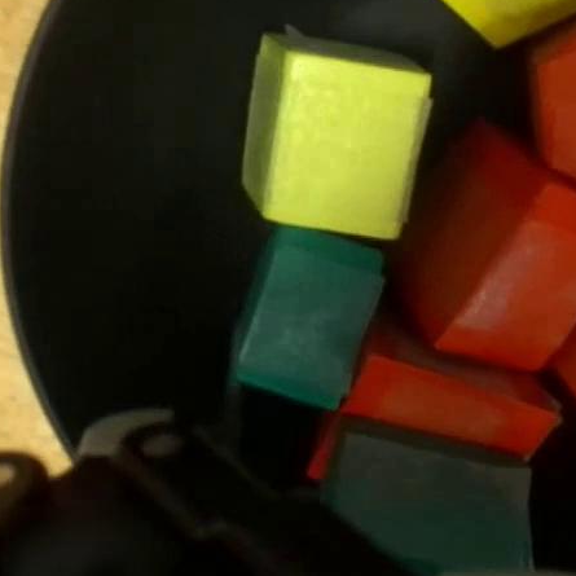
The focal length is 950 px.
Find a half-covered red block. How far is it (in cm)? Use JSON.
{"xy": [449, 408], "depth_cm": 19.0}
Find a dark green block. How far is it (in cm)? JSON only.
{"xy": [429, 501], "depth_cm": 18.3}
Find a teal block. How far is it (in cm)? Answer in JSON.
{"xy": [308, 320], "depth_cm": 19.0}
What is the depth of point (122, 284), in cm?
19.2
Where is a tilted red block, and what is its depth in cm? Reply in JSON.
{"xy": [514, 264], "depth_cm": 18.4}
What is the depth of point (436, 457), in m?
0.19
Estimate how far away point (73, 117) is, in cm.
16.6
